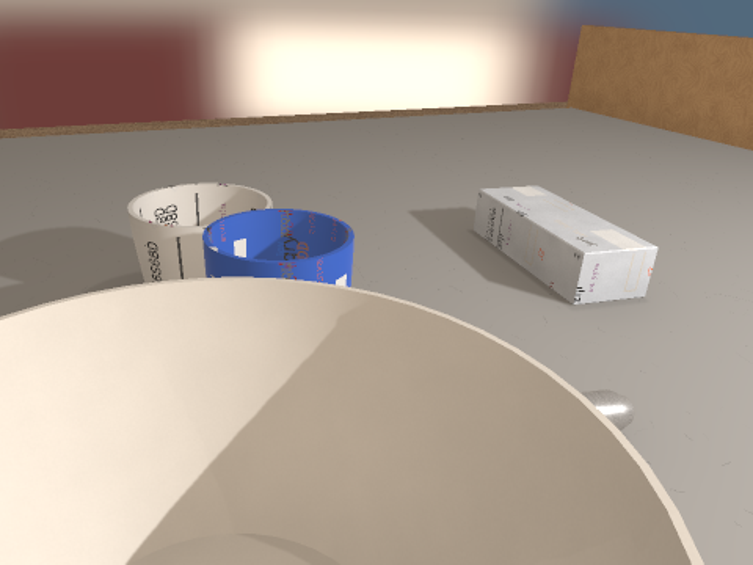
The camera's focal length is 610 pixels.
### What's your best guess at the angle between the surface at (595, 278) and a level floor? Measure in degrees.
90 degrees

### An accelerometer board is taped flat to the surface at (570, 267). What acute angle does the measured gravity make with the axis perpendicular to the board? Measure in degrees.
90 degrees

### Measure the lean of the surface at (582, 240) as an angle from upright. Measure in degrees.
89 degrees

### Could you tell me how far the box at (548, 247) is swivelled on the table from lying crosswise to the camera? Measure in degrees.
71 degrees

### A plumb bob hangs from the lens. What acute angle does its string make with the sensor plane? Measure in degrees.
25 degrees

